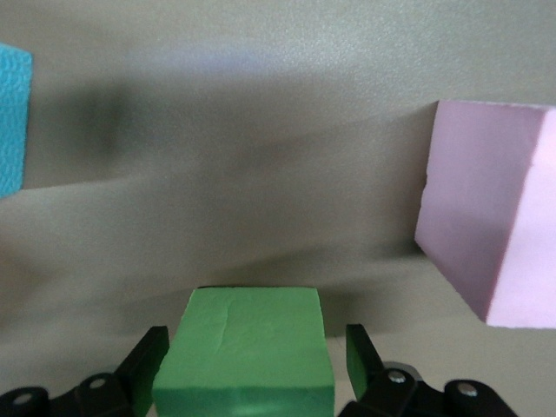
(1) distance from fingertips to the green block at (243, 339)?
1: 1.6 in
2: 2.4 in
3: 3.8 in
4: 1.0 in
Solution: 1
